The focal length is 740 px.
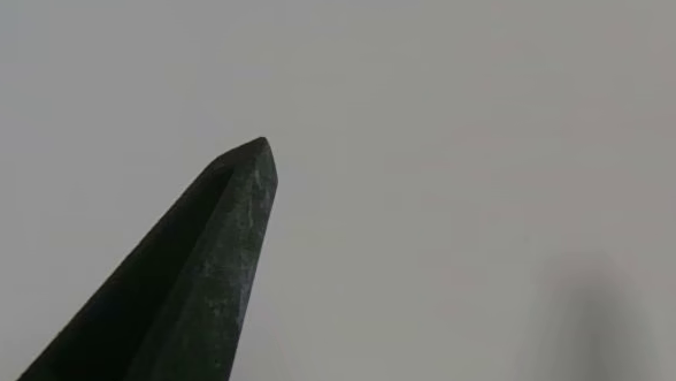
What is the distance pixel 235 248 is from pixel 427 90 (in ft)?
0.452

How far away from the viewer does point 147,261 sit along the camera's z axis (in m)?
0.098

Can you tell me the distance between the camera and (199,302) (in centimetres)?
9.5

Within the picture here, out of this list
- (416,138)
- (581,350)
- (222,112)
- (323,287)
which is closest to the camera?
(581,350)

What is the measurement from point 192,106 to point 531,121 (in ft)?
0.355

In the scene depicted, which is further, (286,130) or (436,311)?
(286,130)

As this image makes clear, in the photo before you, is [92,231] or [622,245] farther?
[92,231]

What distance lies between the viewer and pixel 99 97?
26.2 centimetres

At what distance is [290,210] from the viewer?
217 mm

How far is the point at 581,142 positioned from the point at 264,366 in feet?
0.352

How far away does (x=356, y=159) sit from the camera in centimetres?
22.3

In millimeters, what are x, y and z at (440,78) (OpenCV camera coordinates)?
(33, -36, 236)

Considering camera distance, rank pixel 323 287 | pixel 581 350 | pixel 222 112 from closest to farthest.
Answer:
pixel 581 350 → pixel 323 287 → pixel 222 112

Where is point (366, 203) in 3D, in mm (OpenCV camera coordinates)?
(9, 4, 213)

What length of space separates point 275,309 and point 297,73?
8.6cm

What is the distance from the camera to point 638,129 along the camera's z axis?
0.681 feet

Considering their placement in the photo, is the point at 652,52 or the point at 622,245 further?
the point at 652,52

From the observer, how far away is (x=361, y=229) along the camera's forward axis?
0.208 m

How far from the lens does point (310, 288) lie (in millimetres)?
201

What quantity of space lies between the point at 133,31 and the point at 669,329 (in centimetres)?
20.7

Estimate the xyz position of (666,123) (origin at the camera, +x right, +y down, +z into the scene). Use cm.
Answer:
(9.7, -2.0, 20.7)

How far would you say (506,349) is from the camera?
0.178 m
